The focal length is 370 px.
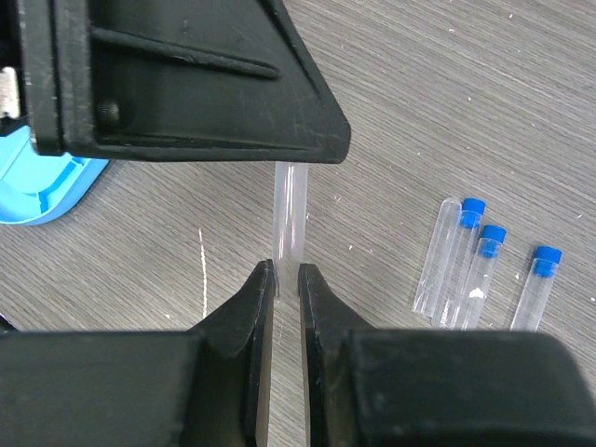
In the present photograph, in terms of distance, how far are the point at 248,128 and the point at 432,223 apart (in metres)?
0.171

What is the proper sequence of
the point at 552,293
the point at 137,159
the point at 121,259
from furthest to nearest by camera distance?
the point at 121,259
the point at 552,293
the point at 137,159

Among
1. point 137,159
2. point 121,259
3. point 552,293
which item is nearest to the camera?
point 137,159

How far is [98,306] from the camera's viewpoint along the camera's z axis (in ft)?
0.805

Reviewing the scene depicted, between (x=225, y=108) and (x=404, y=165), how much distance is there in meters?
0.175

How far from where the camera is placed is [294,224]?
0.484 feet

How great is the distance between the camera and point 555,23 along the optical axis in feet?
0.827

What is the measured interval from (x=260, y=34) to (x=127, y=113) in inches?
1.54

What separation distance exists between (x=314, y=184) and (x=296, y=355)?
0.111 meters

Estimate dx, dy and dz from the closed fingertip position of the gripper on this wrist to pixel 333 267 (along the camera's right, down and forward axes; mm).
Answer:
(28, 8, 87)

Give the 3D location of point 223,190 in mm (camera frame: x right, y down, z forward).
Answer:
(-48, -26, 252)

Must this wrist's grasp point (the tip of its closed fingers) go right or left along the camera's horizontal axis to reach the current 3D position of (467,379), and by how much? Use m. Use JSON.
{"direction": "right", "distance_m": 0.018}

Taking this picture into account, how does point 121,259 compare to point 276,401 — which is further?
point 121,259

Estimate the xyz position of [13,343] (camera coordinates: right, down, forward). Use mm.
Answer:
(-26, 11, 34)

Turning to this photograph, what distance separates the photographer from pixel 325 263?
9.33 inches

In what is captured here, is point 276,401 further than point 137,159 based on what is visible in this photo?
Yes

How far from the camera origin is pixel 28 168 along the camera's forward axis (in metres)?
0.259

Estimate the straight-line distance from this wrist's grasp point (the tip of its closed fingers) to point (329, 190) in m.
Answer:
0.108

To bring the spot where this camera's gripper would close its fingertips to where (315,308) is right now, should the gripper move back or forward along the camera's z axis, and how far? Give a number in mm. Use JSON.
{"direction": "back", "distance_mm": 56}

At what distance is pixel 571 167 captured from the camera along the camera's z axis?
0.768 ft

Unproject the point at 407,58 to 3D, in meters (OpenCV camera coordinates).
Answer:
(0.081, -0.120, 0.257)

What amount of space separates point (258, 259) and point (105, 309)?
0.109 meters

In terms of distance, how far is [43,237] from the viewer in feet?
0.844

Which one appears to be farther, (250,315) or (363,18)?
(363,18)

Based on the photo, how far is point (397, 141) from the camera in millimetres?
247

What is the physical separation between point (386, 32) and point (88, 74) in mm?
247

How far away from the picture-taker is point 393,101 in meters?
0.252
